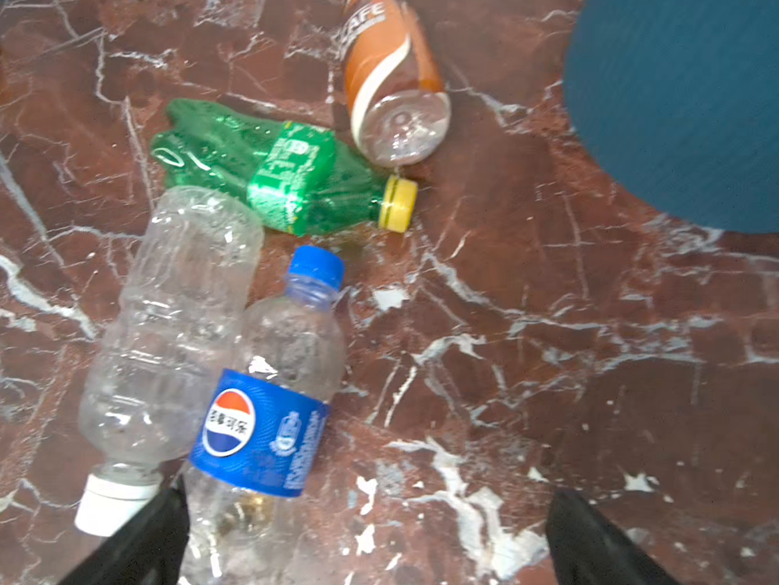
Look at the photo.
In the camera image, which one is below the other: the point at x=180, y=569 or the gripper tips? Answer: the point at x=180, y=569
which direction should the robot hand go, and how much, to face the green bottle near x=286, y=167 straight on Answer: 4.1 centimetres left, 4.1 centimetres up
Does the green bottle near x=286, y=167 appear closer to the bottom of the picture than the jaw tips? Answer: no
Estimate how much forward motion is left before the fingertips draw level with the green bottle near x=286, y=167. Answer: 16.8 centimetres
